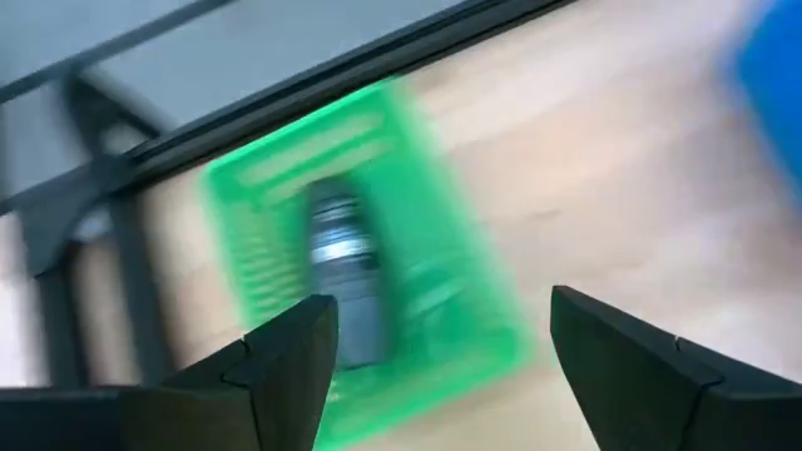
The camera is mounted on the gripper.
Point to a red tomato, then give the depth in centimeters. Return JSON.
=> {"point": null, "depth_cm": null}
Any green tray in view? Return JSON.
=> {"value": true}
